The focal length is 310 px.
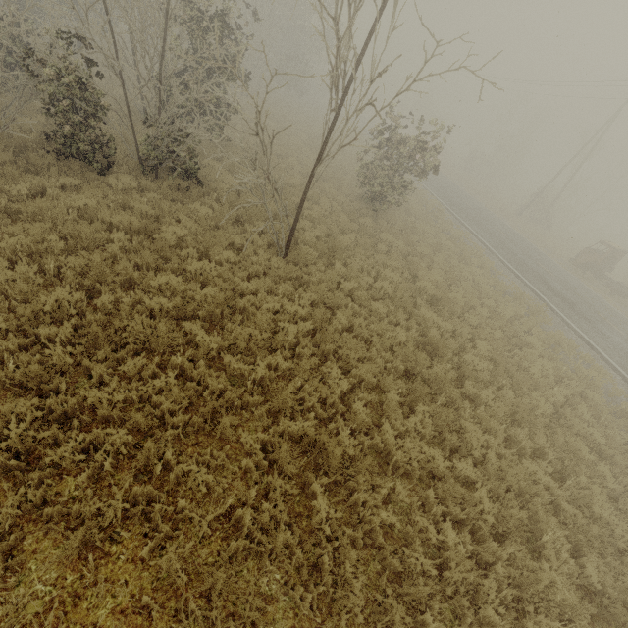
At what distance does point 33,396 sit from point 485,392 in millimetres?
9258

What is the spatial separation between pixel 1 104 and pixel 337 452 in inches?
617

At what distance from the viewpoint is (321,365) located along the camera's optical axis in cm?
735

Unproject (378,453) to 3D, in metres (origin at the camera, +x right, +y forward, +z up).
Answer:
(1.25, 6.12, -2.73)

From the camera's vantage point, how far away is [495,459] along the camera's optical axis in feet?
21.3

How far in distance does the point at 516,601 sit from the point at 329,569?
3.32 m

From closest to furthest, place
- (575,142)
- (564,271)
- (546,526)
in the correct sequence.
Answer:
(546,526), (564,271), (575,142)

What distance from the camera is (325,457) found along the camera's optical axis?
5.09 metres

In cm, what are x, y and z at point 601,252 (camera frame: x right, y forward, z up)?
(2177, 2381, 465)

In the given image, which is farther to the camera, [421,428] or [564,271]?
[564,271]

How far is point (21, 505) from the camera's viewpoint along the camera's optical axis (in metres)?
3.83

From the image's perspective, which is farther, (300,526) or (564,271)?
(564,271)

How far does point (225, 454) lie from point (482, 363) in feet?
24.9

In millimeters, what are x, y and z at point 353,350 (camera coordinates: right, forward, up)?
(950, 7504, -879)

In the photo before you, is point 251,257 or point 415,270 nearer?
point 251,257

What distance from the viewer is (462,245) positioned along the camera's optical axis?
1656 centimetres

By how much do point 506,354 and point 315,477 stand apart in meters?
8.12

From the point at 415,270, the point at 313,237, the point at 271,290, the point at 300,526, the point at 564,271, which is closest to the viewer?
the point at 300,526

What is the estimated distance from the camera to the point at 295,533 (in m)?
4.25

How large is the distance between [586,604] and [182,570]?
648 centimetres

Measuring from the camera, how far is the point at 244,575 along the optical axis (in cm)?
408

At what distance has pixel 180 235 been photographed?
835 centimetres

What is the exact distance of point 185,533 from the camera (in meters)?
4.19
